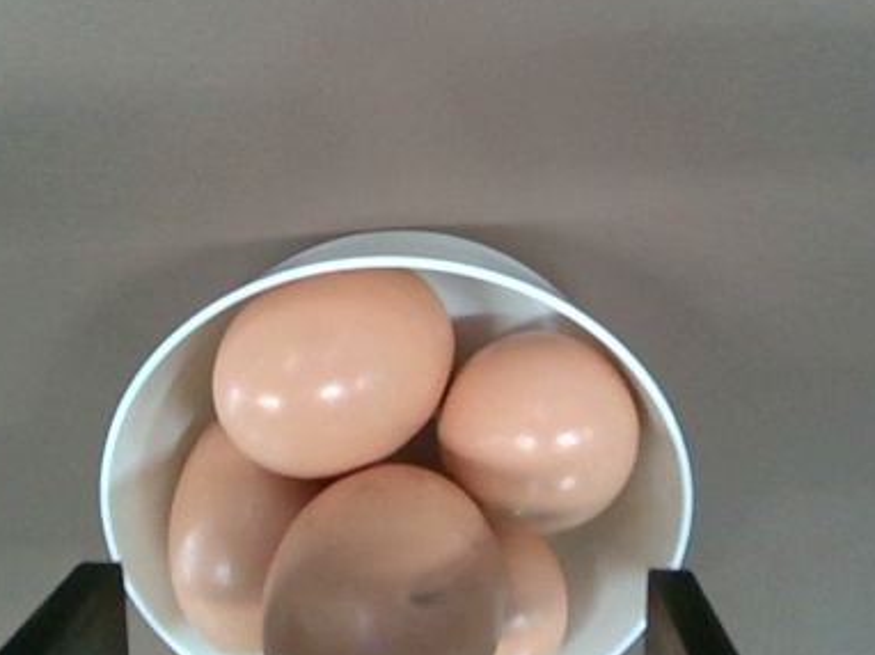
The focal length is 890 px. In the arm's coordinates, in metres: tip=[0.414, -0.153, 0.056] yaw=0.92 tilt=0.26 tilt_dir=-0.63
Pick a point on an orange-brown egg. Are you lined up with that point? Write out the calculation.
Orange-brown egg: pixel (388, 587)
Going straight down, the gripper lands at: (393, 587)
Gap right in the picture ≈ 0.000 m
Gap up in the picture ≈ 0.010 m
Picture right, in the arm's axes = (cos(yaw), sin(yaw)) = (cos(0.92), sin(0.92)) = (0.606, 0.796)
Picture up, in the arm's axes = (-sin(yaw), cos(yaw)) = (-0.796, 0.606)
Move = gap right × picture right + gap up × picture up = 0.000 × (0.606, 0.796) + 0.010 × (-0.796, 0.606) = (-0.008, 0.006) m
New position = tip + move = (0.414, -0.153) + (-0.008, 0.006) = (0.406, -0.147) m
Length of the move = √((-0.008)² + 0.006²) = 0.010 m
Lined up (within 0.02 m)? 0.010 < 0.02, so yes
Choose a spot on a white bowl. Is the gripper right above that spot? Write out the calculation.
White bowl: pixel (601, 571)
Going straight down, the gripper lands at: (393, 587)
Gap right in the picture ≈ 0.046 m
Gap up in the picture ≈ -0.026 m
Picture right, in the arm's axes = (cos(yaw), sin(yaw)) = (cos(0.92), sin(0.92)) = (0.606, 0.796)
Picture up, in the arm's axes = (-sin(yaw), cos(yaw)) = (-0.796, 0.606)
Move = gap right × picture right + gap up × picture up = 0.046 × (0.606, 0.796) + (-0.026) × (-0.796, 0.606) = (0.049, 0.021) m
New position = tip + move = (0.414, -0.153) + (0.049, 0.021) = (0.463, -0.132) m
Length of the move = √(0.049² + 0.021²) = 0.053 m
Lined up (within 0.02 m)? 0.053 ≥ 0.02, so no
